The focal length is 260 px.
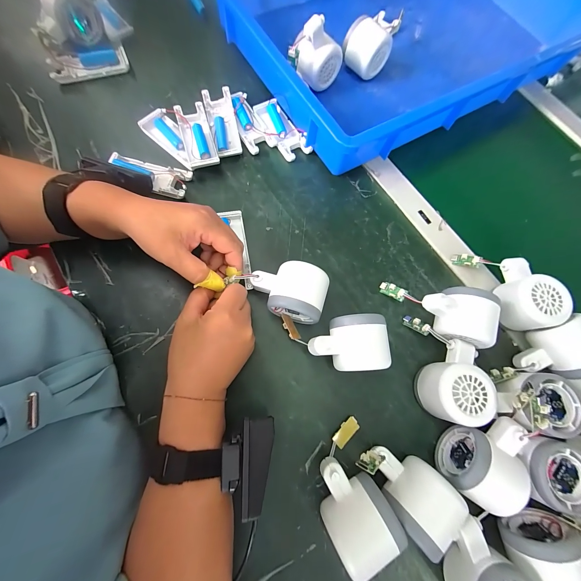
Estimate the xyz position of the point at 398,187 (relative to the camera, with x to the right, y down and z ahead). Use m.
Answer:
(0.154, -0.146, 0.366)

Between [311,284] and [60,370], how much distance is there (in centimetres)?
23.3

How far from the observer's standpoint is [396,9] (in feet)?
1.49

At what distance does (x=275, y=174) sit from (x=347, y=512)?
38.4 centimetres

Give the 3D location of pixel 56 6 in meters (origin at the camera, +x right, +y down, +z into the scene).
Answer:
(-0.323, -0.393, 0.357)

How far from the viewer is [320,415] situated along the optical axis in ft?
0.92

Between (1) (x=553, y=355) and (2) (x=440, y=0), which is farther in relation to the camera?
(2) (x=440, y=0)

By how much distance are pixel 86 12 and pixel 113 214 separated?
1.200 feet

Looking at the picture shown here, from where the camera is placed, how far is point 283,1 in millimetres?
428

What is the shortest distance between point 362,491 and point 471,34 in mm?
718

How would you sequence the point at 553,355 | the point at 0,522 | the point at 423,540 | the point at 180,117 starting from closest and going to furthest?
the point at 0,522
the point at 423,540
the point at 553,355
the point at 180,117

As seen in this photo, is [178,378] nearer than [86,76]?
Yes

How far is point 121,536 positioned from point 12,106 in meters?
0.56

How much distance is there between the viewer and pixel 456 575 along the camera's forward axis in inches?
9.25

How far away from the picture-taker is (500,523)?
0.25m

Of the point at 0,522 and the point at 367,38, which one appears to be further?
the point at 367,38

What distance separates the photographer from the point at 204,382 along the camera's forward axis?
0.23 m

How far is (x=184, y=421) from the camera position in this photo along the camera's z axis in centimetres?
21.9

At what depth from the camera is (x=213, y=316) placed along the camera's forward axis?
235 millimetres

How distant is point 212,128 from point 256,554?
48.8 centimetres

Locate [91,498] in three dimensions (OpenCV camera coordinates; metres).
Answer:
(-0.144, 0.151, 0.187)

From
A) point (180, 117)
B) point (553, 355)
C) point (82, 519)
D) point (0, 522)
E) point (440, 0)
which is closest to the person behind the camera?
point (0, 522)

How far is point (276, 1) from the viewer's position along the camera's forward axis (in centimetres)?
42.3
